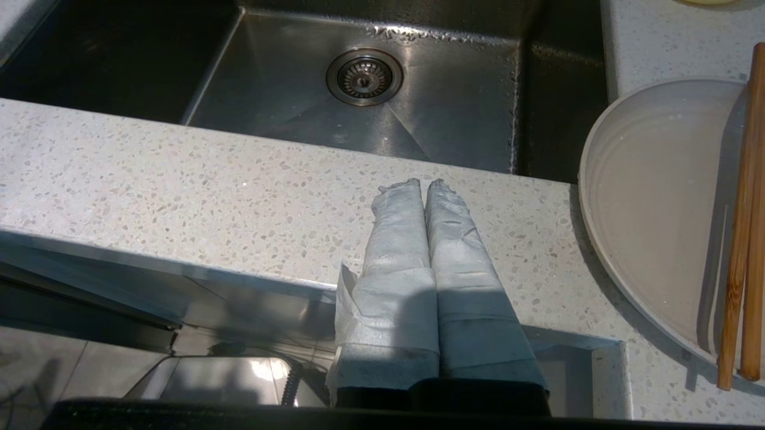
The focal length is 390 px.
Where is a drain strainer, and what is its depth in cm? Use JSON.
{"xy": [365, 75], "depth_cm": 60.2}
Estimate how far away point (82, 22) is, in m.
0.390
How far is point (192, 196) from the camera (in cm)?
26.0
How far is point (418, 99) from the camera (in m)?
0.582
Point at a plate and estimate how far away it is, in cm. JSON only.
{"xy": [662, 147], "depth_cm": 26.0}
